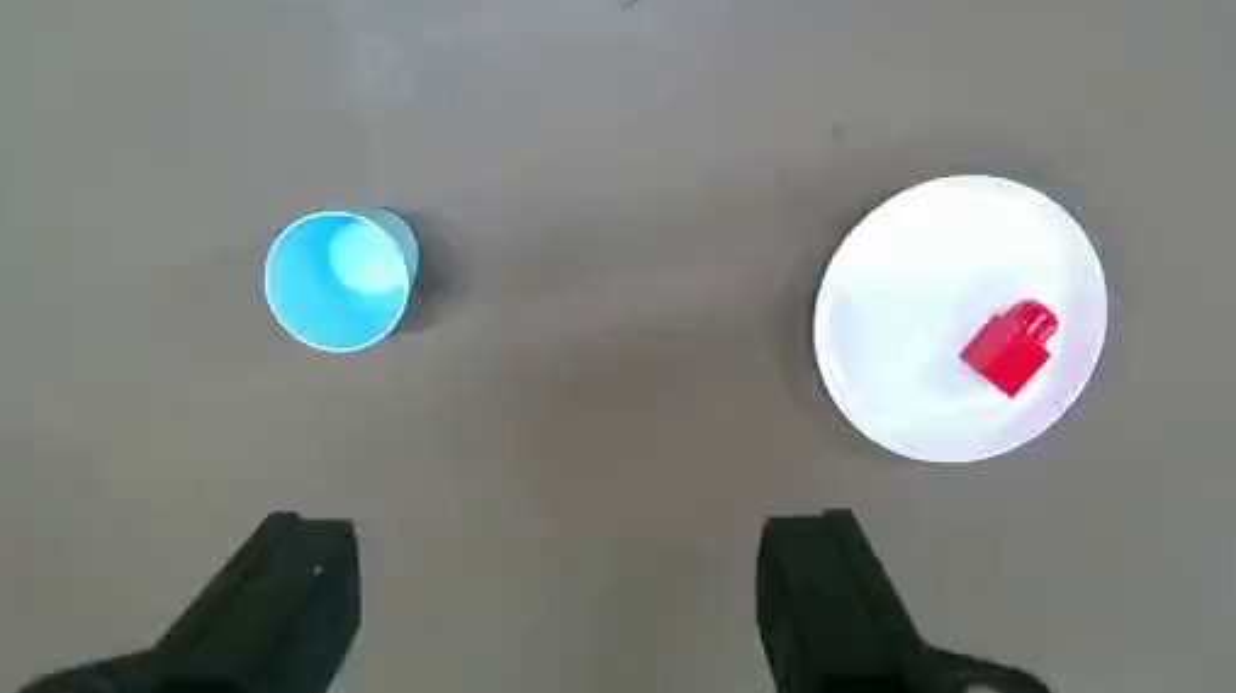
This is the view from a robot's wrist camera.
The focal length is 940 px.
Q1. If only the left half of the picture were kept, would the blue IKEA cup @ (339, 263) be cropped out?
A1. no

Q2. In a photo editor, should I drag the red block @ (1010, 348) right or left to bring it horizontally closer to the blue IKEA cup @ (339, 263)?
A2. left

